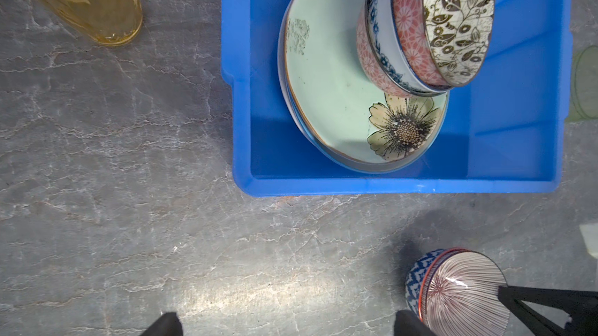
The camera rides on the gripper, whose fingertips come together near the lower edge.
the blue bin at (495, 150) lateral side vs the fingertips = right
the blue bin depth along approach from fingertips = 24.2 cm
